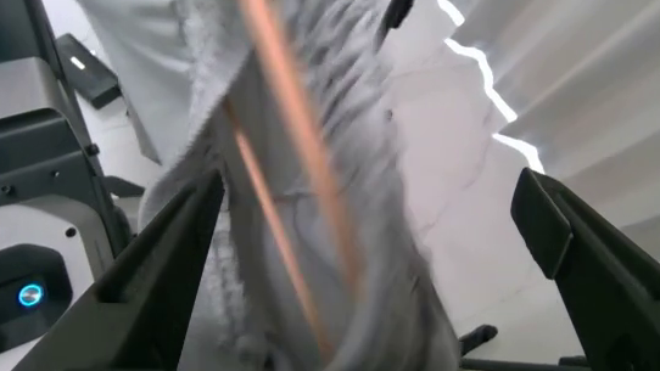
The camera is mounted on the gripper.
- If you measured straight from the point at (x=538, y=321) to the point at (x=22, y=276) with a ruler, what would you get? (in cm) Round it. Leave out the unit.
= 123
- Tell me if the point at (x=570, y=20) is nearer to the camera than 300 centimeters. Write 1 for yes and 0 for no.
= 1
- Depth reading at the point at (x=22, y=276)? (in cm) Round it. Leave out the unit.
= 30
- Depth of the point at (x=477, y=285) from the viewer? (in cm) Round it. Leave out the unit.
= 113
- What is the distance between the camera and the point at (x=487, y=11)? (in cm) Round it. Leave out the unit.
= 131
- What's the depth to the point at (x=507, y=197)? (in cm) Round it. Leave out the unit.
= 126
